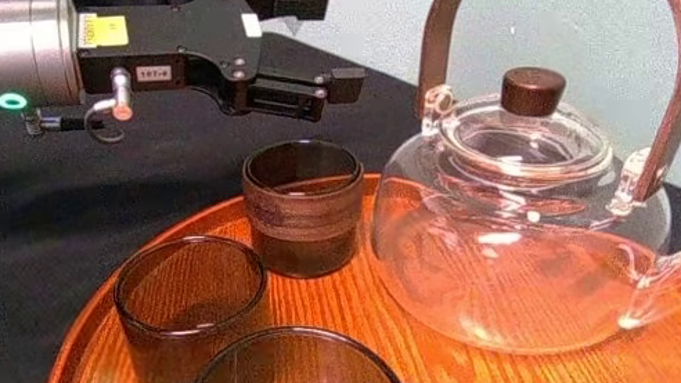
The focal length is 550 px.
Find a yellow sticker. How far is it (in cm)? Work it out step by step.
Pixel: (100, 31)
Edge pixels: (80, 31), (126, 31)
Apparent size = 126 - 80 = 46 px
Actual size ≈ 2.4 cm
Distance from the camera = focal length × actual size / apparent size = 550 × 2.4 / 46 = 28.7 cm
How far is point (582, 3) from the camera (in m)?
0.428
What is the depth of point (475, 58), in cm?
53.2
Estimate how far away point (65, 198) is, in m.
0.439
